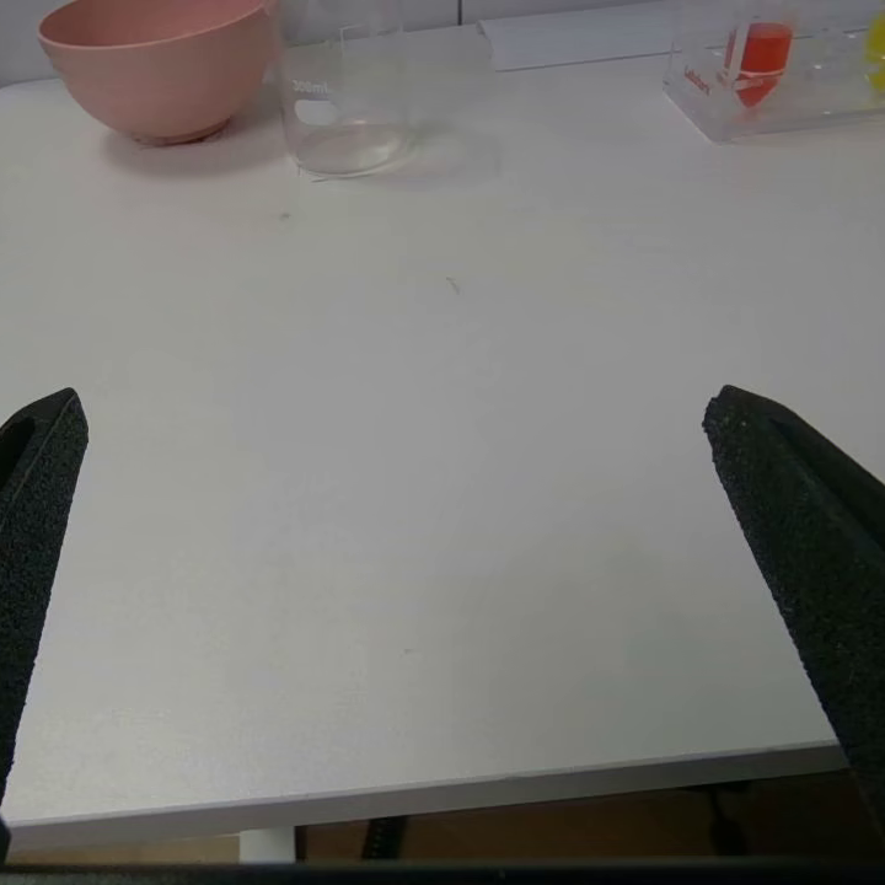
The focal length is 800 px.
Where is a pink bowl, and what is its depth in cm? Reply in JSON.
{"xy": [159, 59], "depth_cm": 44.6}
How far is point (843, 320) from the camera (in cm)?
32.1
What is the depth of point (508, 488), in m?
0.28
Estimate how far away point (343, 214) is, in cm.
41.8
